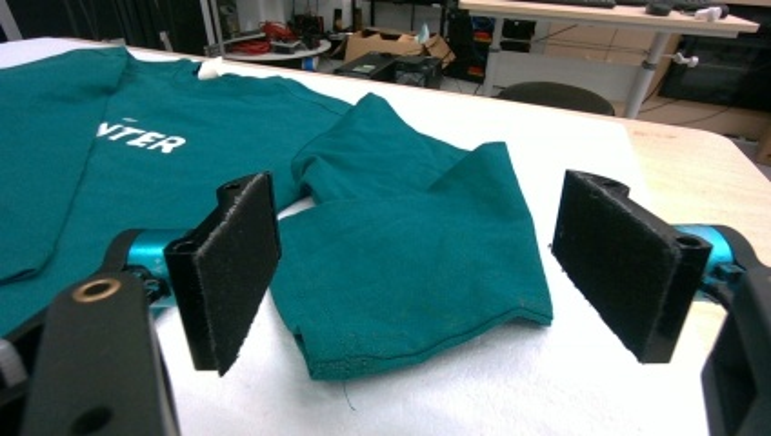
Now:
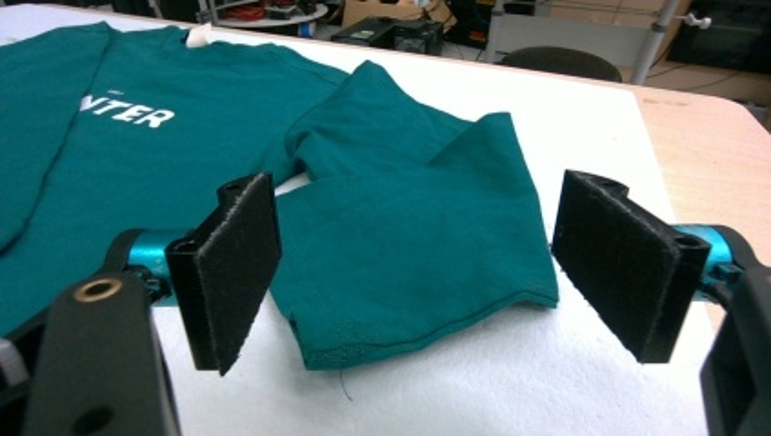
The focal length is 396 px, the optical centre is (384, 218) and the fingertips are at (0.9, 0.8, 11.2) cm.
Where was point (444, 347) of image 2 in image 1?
[443, 362]
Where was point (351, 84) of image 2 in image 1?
[355, 114]
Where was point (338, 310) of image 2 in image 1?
[342, 325]
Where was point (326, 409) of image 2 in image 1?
[329, 419]
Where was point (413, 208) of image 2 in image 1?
[413, 230]
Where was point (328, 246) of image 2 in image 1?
[332, 265]
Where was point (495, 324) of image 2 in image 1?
[492, 340]
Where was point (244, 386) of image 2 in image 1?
[250, 396]
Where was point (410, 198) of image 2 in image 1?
[410, 222]
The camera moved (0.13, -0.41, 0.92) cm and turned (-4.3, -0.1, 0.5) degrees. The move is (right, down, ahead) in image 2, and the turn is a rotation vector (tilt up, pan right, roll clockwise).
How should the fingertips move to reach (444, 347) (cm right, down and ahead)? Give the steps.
Match in image 1: (443, 362)
Lens distortion: small
Without the rotation = (443, 362) rotated by (4.3, 0.1, -0.5) degrees = (443, 329)
Disparity in y = 329 - 347 = -18 px
Pixels from centre = 329 - 218 = 111 px
Depth = (focal length * move down - pixels from centre * move ahead) / disparity = (396 * (-0.41) - 111 * 0.92) / (-18) = (-162.36 - 102.12) / (-18) = -264.48 / (-18) = 14.7 cm
Right of the camera = (x - centre x) * depth / focal length = (444 - 384) * 14.7 / 396 = 2.2 cm
Down from the camera = (y - centre y) * depth / focal length = (347 - 218) * 14.7 / 396 = 4.8 cm
From the fingertips = (right, down, depth) - fingertips = (2.2, 4.8, 14.7) - (0.9, 0.8, 11.2) = (1.3, 4.0, 3.5) cm
Between the fingers? no
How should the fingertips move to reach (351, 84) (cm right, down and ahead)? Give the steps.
Match in image 1: (355, 114)
Lens distortion: small
Without the rotation = (355, 114) rotated by (4.3, 0.1, -0.5) degrees = (354, 82)
Disparity in x = 354 - 351 = 3 px, too small to triangulate
Depth by eye: about 29.5 cm
Right of the camera = (x - centre x) * depth / focal length = (351 - 384) * 29.5 / 396 = -2.5 cm
Down from the camera = (y - centre y) * depth / focal length = (84 - 218) * 29.5 / 396 = -10.0 cm
From the fingertips = (right, down, depth) - fingertips = (-2.5, -10.0, 29.5) - (0.9, 0.8, 11.2) = (-3.4, -10.8, 18.3) cm
Between the fingers? no
